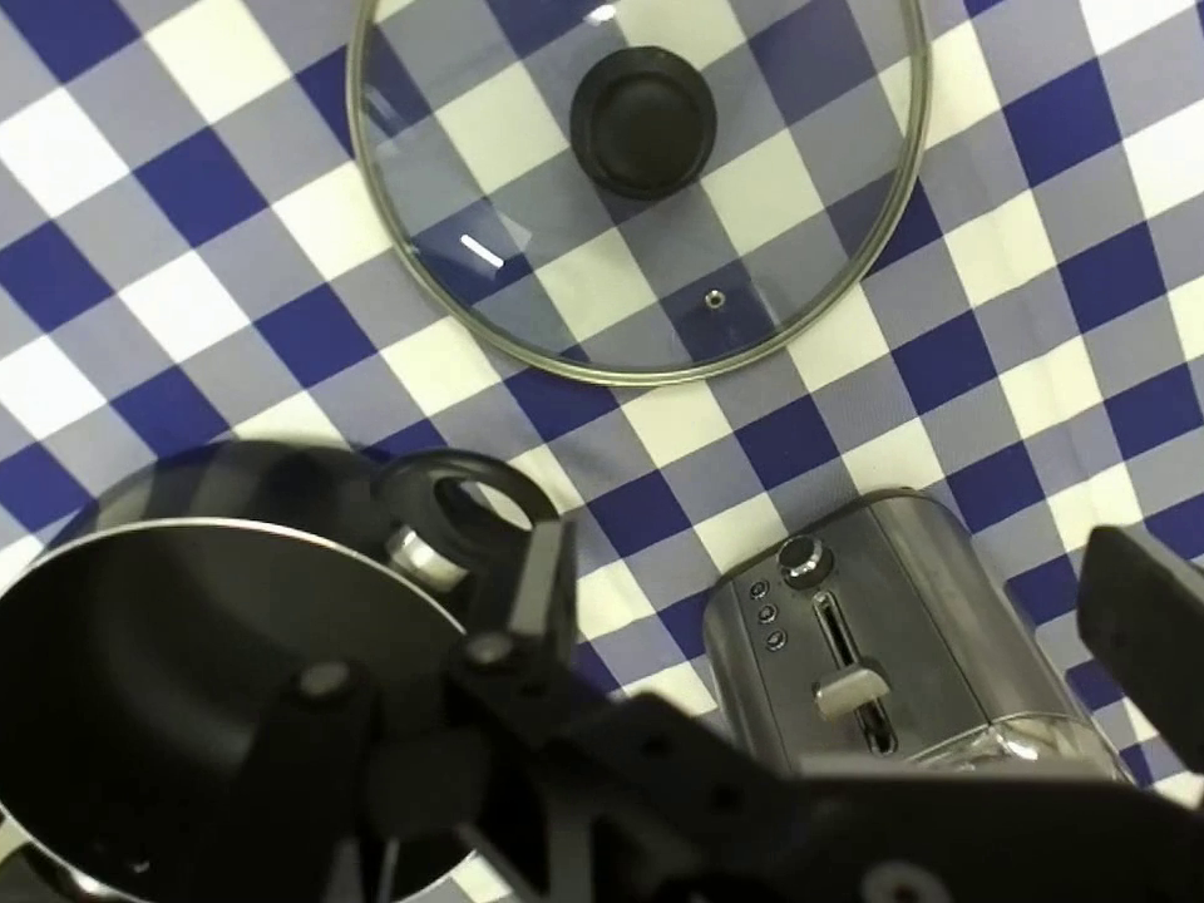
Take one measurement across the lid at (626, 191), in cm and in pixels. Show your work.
Physical size ≈ 25.0 cm
Edges: (370, 191), (909, 191)
Size in pixels = 909 − 370 = 539 px
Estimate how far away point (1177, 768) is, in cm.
60.6
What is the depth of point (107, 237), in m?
0.43
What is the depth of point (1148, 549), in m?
0.14
